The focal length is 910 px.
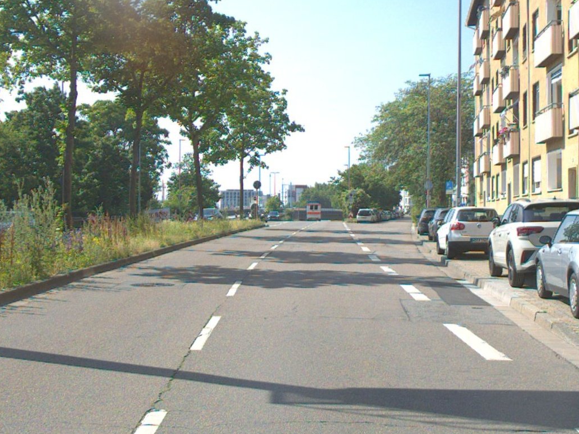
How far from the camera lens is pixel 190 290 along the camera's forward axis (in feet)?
53.8

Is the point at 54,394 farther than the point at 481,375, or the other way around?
the point at 481,375

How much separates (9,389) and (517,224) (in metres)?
11.2

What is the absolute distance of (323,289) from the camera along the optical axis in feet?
56.4

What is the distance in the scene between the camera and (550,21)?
112 ft

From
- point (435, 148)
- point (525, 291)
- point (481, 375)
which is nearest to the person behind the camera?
point (481, 375)

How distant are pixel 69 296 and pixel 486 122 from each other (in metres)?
44.5

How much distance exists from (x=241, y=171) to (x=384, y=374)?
55.0m

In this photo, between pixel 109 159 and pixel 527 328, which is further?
pixel 109 159

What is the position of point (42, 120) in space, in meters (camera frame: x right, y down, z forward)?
(-17.76, -6.65, 65.53)

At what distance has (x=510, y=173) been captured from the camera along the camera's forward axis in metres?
44.8

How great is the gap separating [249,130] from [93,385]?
55.6 metres

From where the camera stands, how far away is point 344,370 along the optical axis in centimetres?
877

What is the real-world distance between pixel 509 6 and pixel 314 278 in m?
25.6

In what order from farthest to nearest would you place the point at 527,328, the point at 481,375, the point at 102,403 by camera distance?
the point at 527,328
the point at 481,375
the point at 102,403

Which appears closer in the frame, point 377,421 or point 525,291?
point 377,421

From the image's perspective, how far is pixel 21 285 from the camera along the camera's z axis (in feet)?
49.5

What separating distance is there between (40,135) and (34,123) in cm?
128

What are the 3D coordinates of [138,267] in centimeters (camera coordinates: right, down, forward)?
(-371, 118, 2245)

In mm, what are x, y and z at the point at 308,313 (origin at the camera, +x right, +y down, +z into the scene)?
(287, 1338, 13271)

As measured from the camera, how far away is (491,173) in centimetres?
5528

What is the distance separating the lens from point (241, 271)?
21.8 meters

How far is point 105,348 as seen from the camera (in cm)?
983
